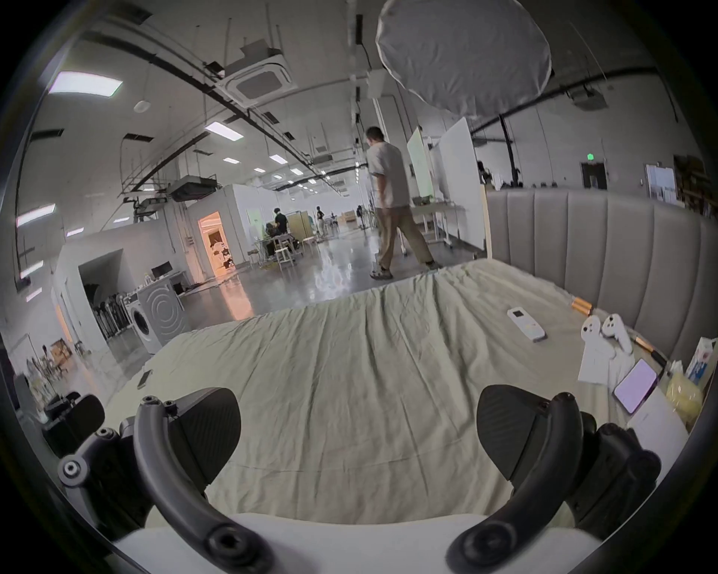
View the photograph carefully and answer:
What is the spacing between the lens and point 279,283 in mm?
3672

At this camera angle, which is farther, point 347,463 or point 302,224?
point 302,224

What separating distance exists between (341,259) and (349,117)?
5761 millimetres

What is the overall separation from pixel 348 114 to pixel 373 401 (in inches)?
324.69

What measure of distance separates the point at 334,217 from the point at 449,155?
475.8cm

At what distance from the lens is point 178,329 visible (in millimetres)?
2041

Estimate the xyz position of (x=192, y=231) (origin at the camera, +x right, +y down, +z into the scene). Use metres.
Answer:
(-6.060, -2.039, 5.981)

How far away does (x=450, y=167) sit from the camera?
2.76 meters

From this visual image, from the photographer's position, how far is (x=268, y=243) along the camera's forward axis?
6129 millimetres

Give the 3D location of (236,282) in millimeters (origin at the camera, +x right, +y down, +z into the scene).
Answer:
(-3071, -115, 4764)

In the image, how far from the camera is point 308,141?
22.182 feet

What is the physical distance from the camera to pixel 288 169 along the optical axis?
22.445 ft

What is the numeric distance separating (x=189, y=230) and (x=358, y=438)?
8.57 m

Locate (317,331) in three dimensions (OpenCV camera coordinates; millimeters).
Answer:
(-149, 157, 733)

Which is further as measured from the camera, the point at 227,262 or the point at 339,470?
the point at 227,262

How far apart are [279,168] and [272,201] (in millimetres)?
1322

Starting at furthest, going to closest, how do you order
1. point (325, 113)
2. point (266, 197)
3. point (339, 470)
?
point (266, 197), point (325, 113), point (339, 470)

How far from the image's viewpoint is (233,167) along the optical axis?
20.161 ft

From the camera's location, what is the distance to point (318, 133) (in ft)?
21.42

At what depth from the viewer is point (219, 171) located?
5.74 meters

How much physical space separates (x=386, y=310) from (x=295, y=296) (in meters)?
2.25

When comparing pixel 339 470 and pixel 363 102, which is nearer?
pixel 339 470

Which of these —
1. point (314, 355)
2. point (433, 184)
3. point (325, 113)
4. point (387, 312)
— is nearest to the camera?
point (314, 355)
